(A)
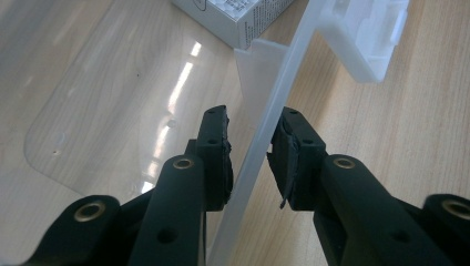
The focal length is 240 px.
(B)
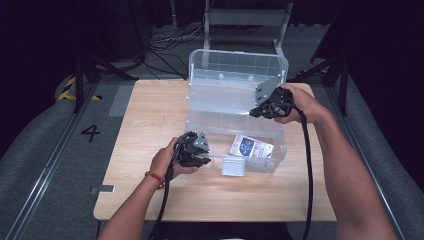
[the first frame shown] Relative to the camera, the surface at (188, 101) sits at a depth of 18.2 cm.
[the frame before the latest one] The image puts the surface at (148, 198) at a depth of 7.0 cm.
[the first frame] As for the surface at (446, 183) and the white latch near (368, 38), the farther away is the surface at (446, 183).
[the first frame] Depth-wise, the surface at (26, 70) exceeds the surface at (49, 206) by 3.3 cm.
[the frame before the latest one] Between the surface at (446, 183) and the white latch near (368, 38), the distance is 11.0 cm.
